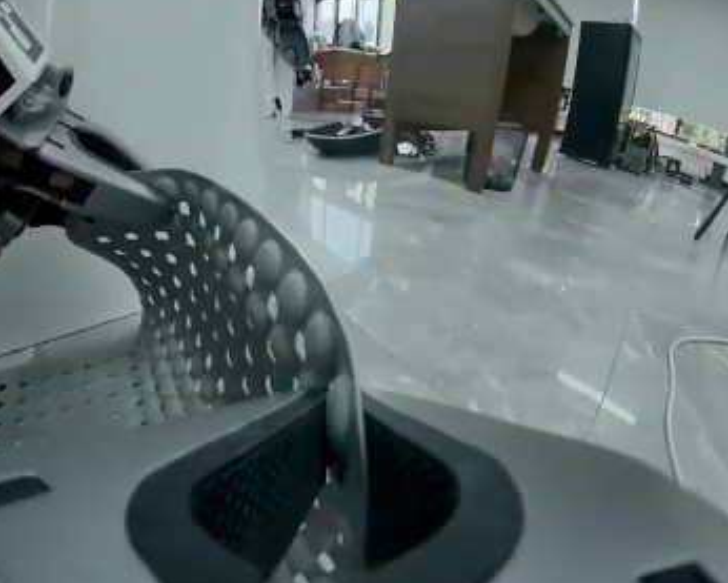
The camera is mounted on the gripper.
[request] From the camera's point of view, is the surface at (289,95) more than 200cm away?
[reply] Yes
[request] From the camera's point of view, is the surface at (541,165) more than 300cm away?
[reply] No
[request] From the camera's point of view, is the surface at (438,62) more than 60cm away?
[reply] Yes
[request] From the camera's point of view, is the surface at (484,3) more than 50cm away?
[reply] Yes
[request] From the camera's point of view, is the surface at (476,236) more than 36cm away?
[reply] Yes
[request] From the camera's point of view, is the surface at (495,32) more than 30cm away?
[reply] Yes
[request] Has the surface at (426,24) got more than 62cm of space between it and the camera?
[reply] Yes
